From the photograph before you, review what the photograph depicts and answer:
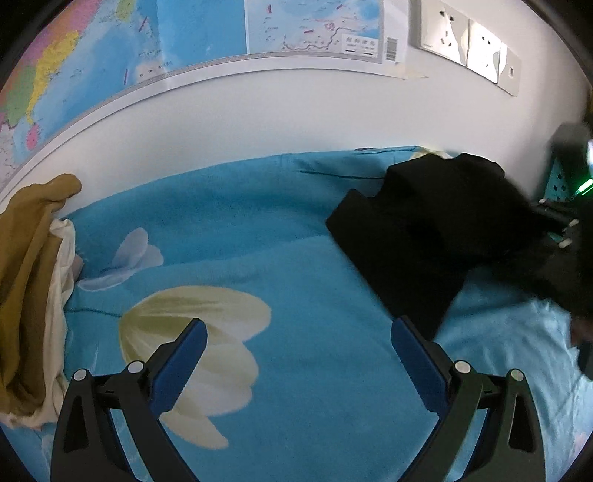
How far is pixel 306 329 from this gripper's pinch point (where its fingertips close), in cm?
5.9

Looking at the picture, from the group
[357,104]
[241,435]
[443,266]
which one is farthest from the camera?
[357,104]

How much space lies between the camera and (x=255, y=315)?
0.627ft

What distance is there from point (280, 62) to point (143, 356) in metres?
0.34

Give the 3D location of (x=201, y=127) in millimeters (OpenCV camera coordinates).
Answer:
(-118, -152, 229)

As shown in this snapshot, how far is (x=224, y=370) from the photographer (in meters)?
0.16

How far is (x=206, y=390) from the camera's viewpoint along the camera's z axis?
14.7cm

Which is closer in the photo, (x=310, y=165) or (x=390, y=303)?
(x=390, y=303)

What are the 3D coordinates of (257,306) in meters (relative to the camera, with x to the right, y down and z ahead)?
(-0.037, 0.047, 0.196)

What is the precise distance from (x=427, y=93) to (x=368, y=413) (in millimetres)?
393

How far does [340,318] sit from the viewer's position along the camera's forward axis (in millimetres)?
186

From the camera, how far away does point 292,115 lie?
246mm

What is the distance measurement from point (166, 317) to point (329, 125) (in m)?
0.29

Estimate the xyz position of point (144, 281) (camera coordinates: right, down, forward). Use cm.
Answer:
(-16.9, 3.1, 20.7)

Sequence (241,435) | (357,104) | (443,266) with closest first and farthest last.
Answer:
(241,435)
(443,266)
(357,104)

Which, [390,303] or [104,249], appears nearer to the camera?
[390,303]

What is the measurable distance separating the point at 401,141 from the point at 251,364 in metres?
0.35

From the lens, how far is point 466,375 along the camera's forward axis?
0.05 meters

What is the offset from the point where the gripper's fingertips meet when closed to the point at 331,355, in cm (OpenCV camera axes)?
(2.5, 4.5, 3.6)

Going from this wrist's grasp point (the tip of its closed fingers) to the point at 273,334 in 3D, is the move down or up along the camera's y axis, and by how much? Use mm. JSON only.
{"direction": "down", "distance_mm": 32}

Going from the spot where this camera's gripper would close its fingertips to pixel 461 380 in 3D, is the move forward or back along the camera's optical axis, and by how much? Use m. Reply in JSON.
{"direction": "back", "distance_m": 0.078}

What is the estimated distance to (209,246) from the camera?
0.886 ft

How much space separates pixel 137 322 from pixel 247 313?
4.69 inches

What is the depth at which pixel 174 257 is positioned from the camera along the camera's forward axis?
0.866ft

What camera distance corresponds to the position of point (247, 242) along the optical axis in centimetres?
26.9

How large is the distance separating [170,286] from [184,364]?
0.496 feet

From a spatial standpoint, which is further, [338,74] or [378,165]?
[378,165]
